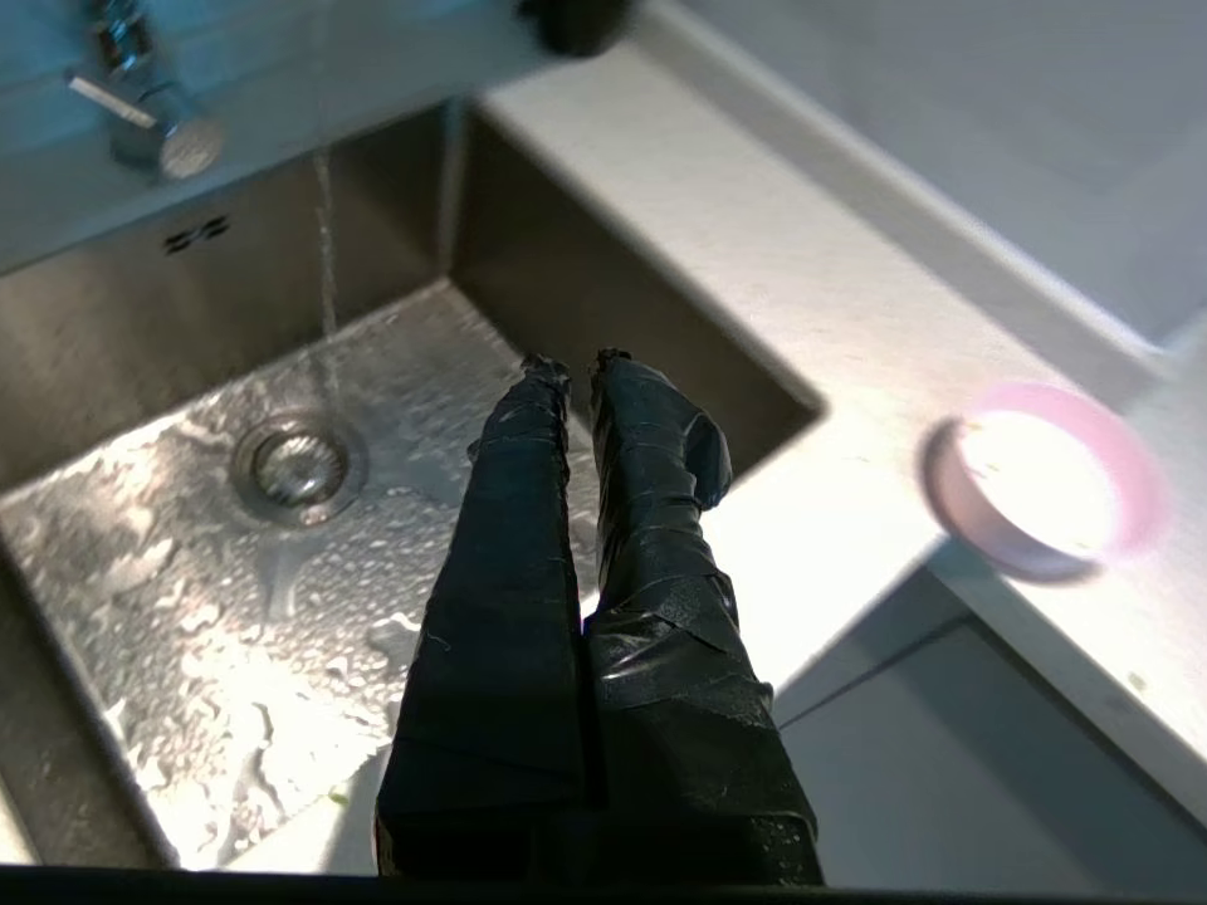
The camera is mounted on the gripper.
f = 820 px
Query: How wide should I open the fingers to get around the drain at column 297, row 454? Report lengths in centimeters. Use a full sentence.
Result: For the drain at column 297, row 454, the width is 11.0 cm.
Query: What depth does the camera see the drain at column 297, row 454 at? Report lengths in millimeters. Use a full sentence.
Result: In this image, the depth of the drain at column 297, row 454 is roughly 710 mm.
